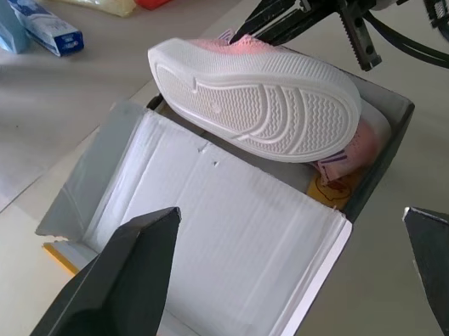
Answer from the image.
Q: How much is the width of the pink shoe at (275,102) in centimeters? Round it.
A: 7 centimetres or so.
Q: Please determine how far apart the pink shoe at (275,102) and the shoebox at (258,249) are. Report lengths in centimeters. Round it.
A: Estimated: 9 centimetres.
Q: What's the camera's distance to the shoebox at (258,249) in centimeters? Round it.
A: 22 centimetres, roughly.
